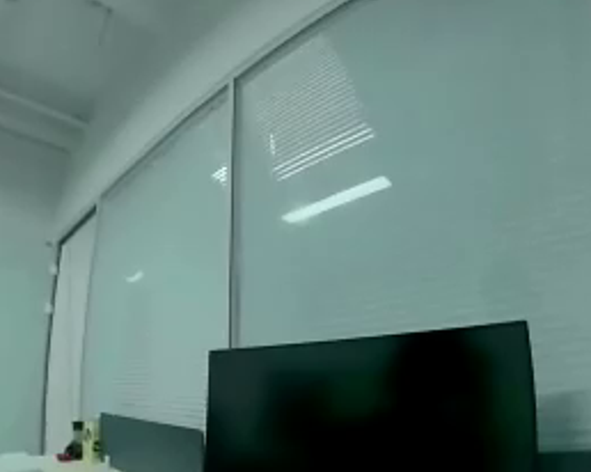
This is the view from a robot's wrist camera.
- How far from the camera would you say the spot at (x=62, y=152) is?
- 120.7 inches
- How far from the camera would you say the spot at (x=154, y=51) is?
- 90.7 inches
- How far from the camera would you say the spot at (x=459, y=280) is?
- 27.2 inches
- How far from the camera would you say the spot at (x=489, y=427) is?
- 17.7 inches
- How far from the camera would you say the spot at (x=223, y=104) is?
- 58.9 inches
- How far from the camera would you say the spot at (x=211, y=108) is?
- 60.8 inches
